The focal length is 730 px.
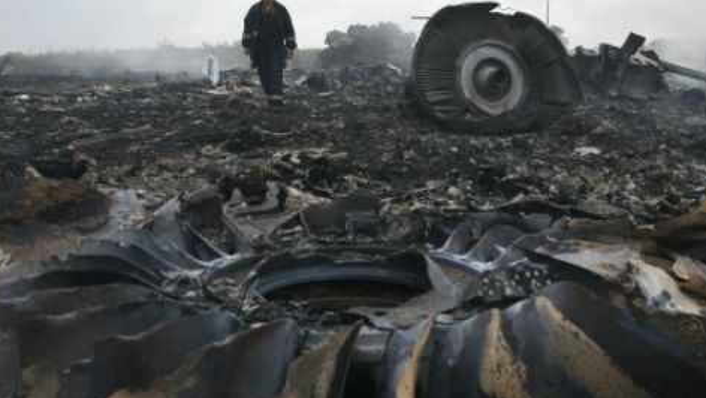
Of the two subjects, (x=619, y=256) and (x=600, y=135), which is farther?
(x=600, y=135)

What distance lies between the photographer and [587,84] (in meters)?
14.9

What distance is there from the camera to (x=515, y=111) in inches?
379

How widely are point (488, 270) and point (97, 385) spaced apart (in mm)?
1477

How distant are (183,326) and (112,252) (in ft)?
2.54

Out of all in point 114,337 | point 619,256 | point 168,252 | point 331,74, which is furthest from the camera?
point 331,74

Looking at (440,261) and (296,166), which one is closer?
(440,261)

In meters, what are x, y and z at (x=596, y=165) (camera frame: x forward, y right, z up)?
(7.49, 2.54, 0.35)

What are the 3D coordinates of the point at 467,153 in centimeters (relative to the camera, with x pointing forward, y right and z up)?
(795, 126, 50)

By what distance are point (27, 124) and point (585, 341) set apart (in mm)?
10032

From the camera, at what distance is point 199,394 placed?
5.87 ft

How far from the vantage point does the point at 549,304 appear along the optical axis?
186 centimetres

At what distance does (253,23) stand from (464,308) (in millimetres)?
9331

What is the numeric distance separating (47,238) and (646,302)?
2.52 metres

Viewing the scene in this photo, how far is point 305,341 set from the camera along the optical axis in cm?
205

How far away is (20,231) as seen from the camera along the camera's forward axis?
3.37m

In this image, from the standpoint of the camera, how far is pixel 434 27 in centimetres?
942

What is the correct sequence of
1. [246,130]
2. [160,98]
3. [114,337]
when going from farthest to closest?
1. [160,98]
2. [246,130]
3. [114,337]

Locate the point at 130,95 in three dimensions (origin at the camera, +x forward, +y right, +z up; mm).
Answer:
(14622, -4360, 2048)

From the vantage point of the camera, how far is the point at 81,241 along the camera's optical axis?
3.11m

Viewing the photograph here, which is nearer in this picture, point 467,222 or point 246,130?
point 467,222

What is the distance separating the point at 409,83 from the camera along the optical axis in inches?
403

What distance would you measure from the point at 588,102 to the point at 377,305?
38.5 feet
